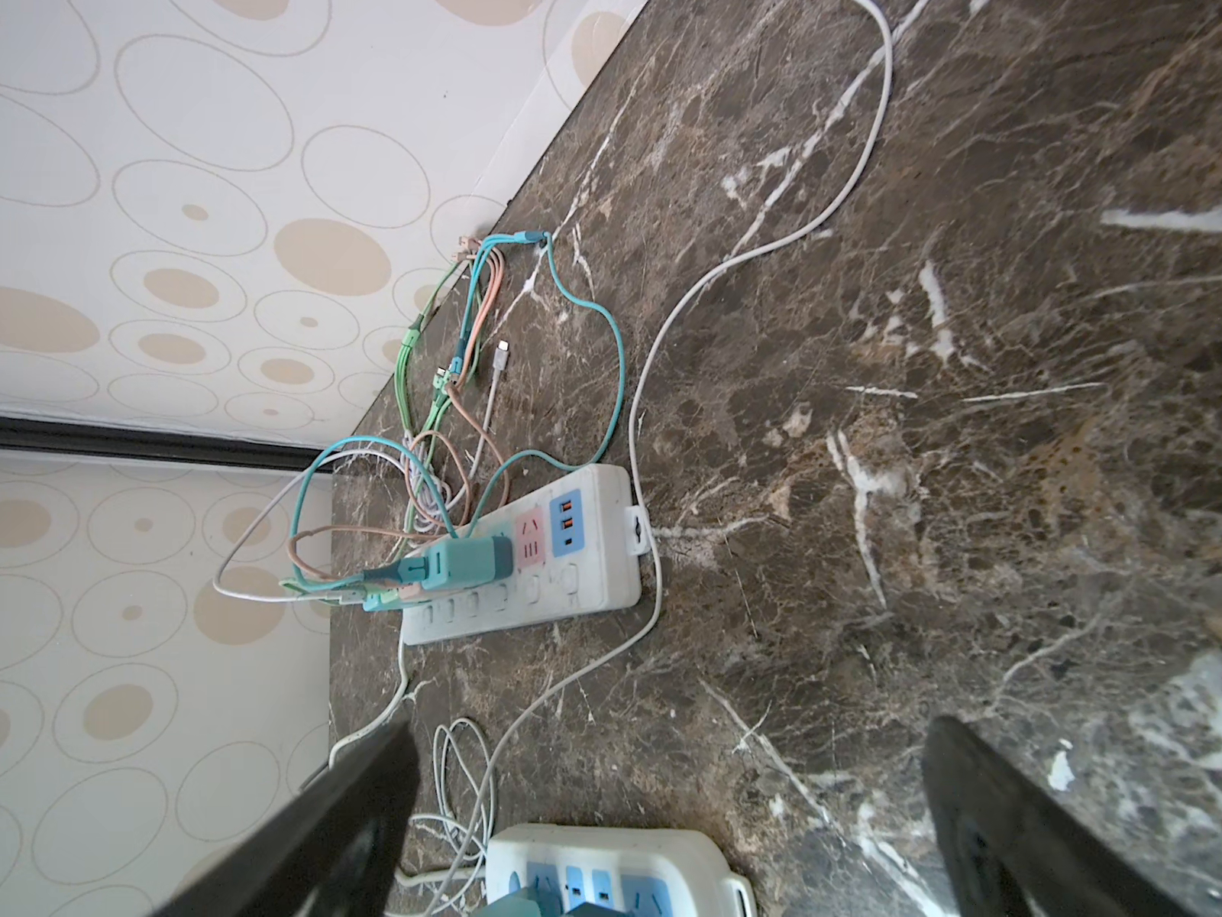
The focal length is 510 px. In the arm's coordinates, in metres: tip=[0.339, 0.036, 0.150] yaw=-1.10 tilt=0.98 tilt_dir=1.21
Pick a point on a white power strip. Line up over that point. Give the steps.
White power strip: at (577, 529)
Going straight down, the gripper lands at: (930, 651)
Offset right in the image ≈ -0.180 m
Offset up in the image ≈ 0.048 m
Image right, in the arm's axes = (cos(yaw), sin(yaw)) = (cos(-1.10), sin(-1.10)) = (0.454, -0.891)
Image up, in the arm's axes = (-sin(yaw), cos(yaw)) = (0.891, 0.454)
Move = offset right * image right + offset up * image up = -0.180 * (0.454, -0.891) + 0.048 * (0.891, 0.454) = (-0.039, 0.182) m
Target = tip + move = (0.339, 0.036) + (-0.039, 0.182) = (0.300, 0.218) m
Length of the move = sqrt((-0.039)^2 + 0.182^2) = 0.186 m
Lined up already (within 0.02 m)? 0.186 >= 0.02, so no
